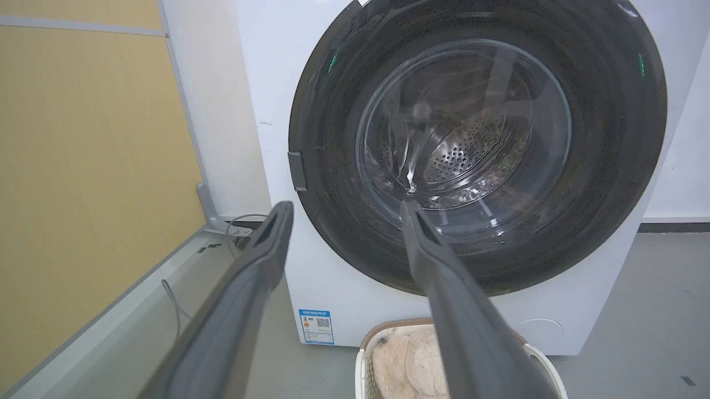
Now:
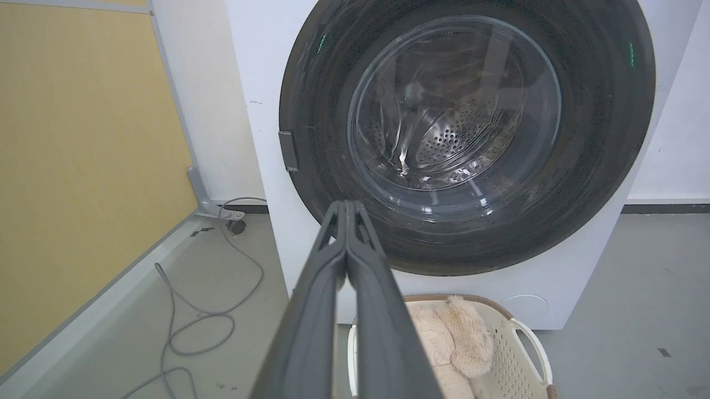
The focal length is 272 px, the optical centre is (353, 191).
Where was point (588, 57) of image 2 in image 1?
[597, 78]
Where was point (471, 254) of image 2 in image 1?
[482, 276]
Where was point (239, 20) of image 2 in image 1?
[252, 44]
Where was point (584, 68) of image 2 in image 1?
[594, 89]
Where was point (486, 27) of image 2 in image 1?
[490, 50]
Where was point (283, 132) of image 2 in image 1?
[292, 152]
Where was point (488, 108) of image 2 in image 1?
[496, 128]
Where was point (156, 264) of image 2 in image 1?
[163, 280]
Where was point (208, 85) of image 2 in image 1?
[219, 104]
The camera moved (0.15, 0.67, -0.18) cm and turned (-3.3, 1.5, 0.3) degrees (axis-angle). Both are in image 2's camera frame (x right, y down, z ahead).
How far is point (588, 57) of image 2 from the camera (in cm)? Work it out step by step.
In image 1: (597, 78)
Lens distortion: too large to triangulate
Depth: about 31.6 cm
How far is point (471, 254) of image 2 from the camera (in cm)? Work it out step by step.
In image 1: (482, 276)
Lens distortion: small
Without the rotation = (482, 276) rotated by (3.3, -1.5, -0.3) degrees = (472, 258)
Disparity in y = 258 - 254 = 4 px, too small to triangulate
Depth: about 45.3 cm
